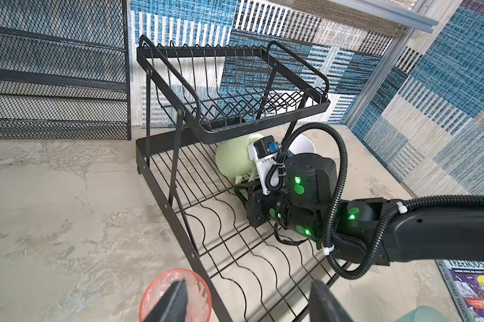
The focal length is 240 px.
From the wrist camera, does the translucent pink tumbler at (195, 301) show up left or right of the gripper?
left
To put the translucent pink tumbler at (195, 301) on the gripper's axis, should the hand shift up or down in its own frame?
down
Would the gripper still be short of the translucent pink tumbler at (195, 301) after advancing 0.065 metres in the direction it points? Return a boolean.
true
